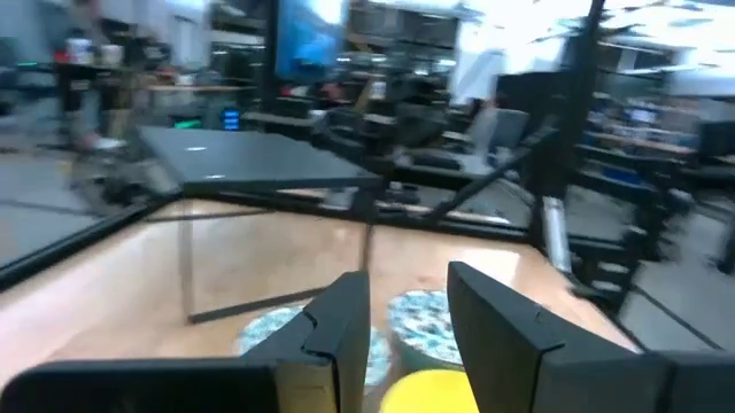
Depth check: which is nearer the camera, the patterned bowl at (425, 321) or the yellow bowl at (431, 389)? Reply in plain English. -> Of the yellow bowl at (431, 389) and the patterned bowl at (425, 321), the one nearer the lens is the yellow bowl.
Depth check: which is nearer the camera, the spot at pixel (275, 187) or the spot at pixel (418, 272)? Reply in plain English. -> Of the spot at pixel (418, 272) and the spot at pixel (275, 187), the one nearer the lens is the spot at pixel (275, 187).
Depth check: which is nearer the camera, the spot at pixel (633, 91) or the spot at pixel (142, 69)? Reply in plain English. -> Of the spot at pixel (142, 69) and the spot at pixel (633, 91), the one nearer the lens is the spot at pixel (633, 91).
